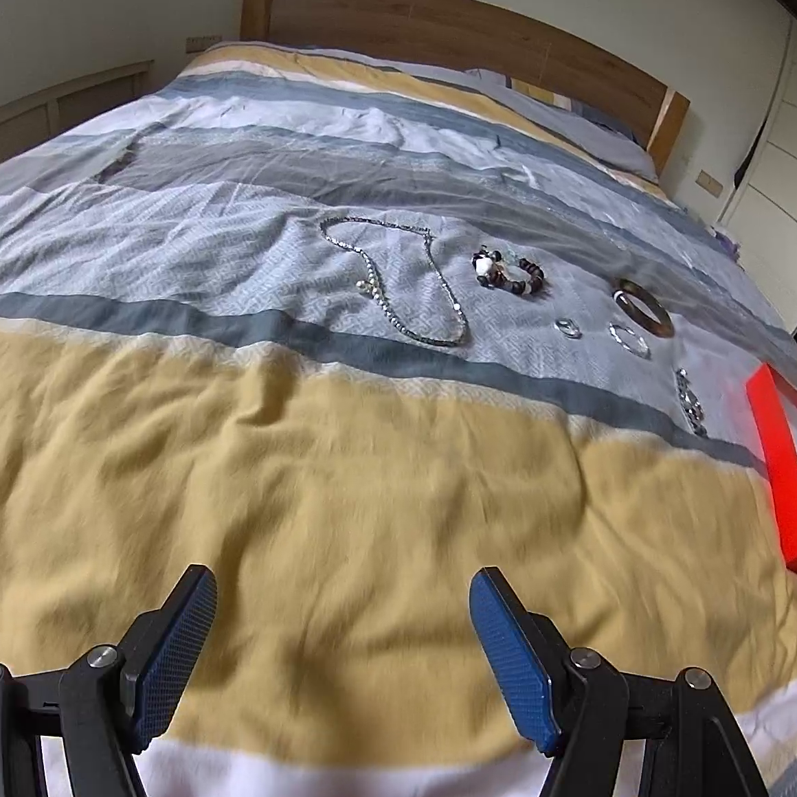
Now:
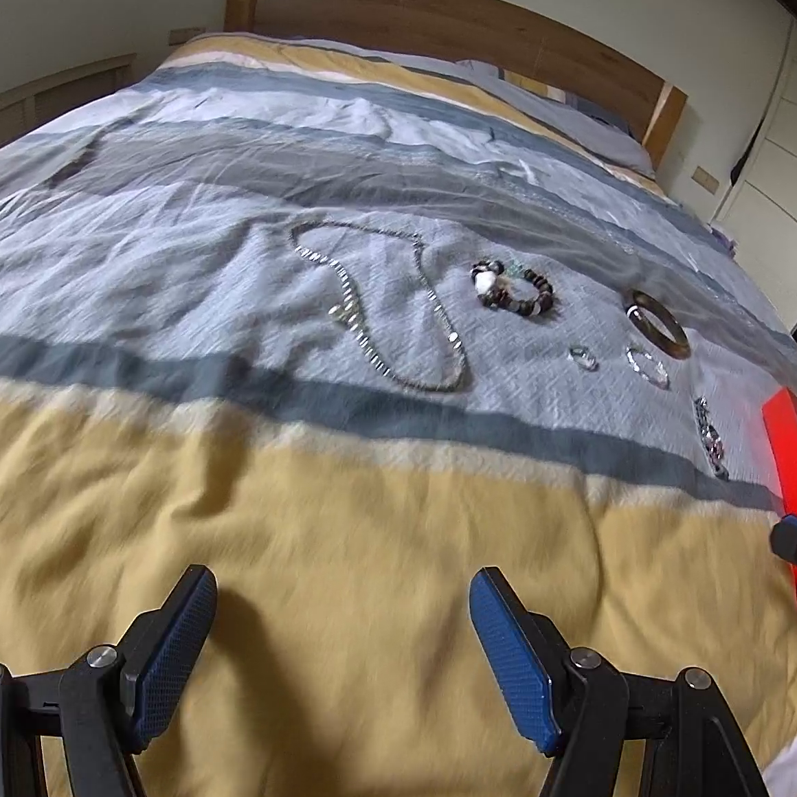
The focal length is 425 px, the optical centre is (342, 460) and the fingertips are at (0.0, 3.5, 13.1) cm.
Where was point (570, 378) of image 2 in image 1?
[555, 342]
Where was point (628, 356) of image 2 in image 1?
[610, 330]
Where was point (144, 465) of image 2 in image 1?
[211, 389]
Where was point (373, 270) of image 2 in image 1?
[390, 256]
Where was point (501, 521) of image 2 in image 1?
[495, 436]
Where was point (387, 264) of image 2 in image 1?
[401, 252]
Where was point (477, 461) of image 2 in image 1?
[475, 394]
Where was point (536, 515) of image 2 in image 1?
[524, 436]
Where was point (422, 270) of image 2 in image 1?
[431, 257]
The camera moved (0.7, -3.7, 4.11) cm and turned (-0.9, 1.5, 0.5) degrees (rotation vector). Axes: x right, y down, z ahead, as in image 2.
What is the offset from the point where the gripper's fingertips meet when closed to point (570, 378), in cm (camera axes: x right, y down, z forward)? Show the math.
Same point in image 1: (555, 342)
Lens distortion: too large to triangulate
Depth by eye ≈ 20.3 cm
Right of the camera ≈ 12.3 cm
Down from the camera ≈ -4.5 cm
From the fingertips = (right, down, depth) - fingertips = (12.3, -4.5, 20.3) - (0.0, 3.5, 13.1) = (12.3, -8.0, 7.2) cm
Between the fingers? no
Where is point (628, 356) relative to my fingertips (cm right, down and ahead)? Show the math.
Same point in image 1: (610, 330)
Lens distortion: noticeable, but triangulation still works here
With the camera's turn undone = (610, 330) rotated by (0.9, -1.5, -0.5) degrees = (595, 323)
Parallax in x = 595 - 628 = -33 px
Pixels from centre = 595 - 342 = 253 px
Depth = (focal length * move right - pixels from centre * move ahead) / parallax = (425 * 0.7 - 253 * 4.11) / (-33) = (297.5 - 1039.83) / (-33) = -742.33 / (-33) = 22.5 cm
Right of the camera ≈ 18.6 cm
Down from the camera ≈ -6.8 cm
From the fingertips = (right, down, depth) - fingertips = (18.6, -6.8, 22.5) - (0.0, 3.5, 13.1) = (18.6, -10.3, 9.4) cm
Between the fingers? no
